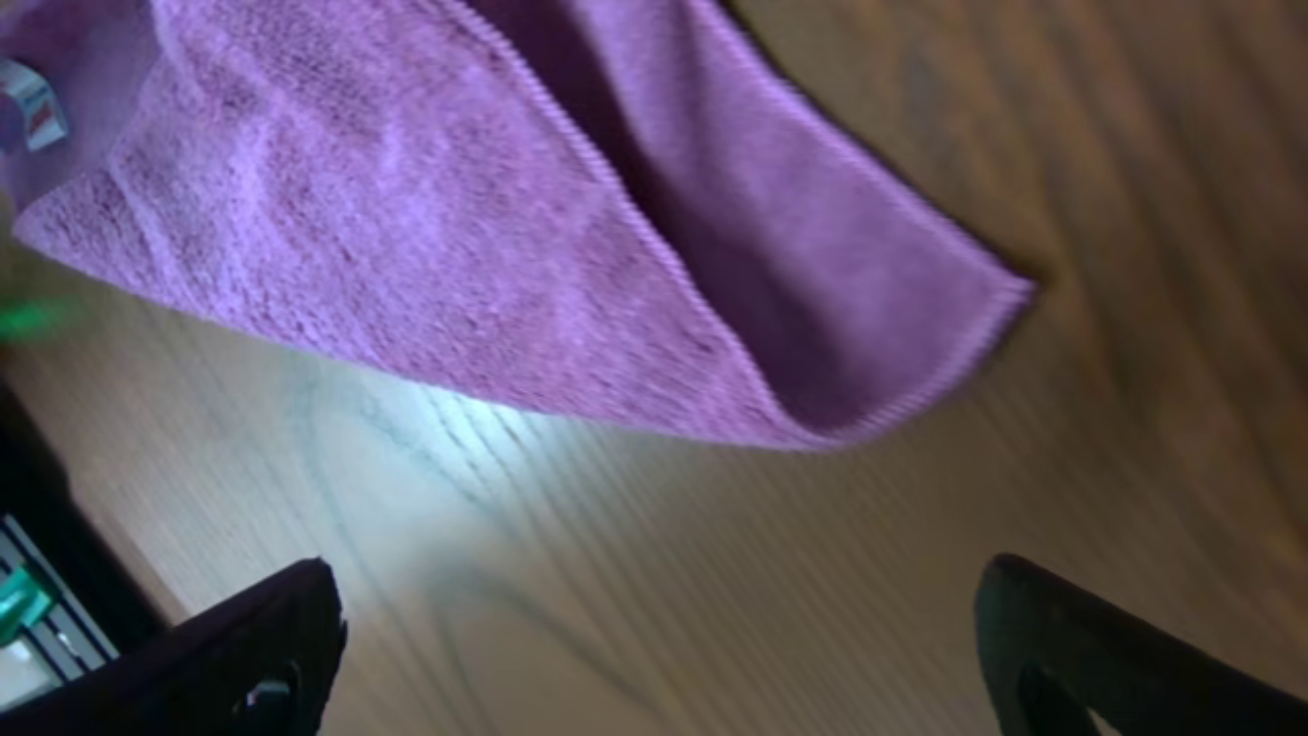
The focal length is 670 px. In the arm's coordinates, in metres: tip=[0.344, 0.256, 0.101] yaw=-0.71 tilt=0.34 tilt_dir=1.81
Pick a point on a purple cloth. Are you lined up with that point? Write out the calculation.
Purple cloth: at (511, 197)
Where the gripper would land: (738, 426)
Gap right in the image ≈ -0.069 m
Gap up in the image ≈ 0.058 m
Image right, in the arm's axes = (cos(yaw), sin(yaw)) = (cos(-0.71), sin(-0.71)) = (0.758, -0.652)
Image up, in the arm's axes = (-sin(yaw), cos(yaw)) = (0.652, 0.758)
Move = gap right * image right + gap up * image up = -0.069 * (0.758, -0.652) + 0.058 * (0.652, 0.758) = (-0.014, 0.089) m
New position = tip + move = (0.344, 0.256) + (-0.014, 0.089) = (0.330, 0.345) m
Length of the move = sqrt((-0.014)^2 + 0.089^2) = 0.090 m
Lined up (within 0.02 m)? 0.090 >= 0.02, so no
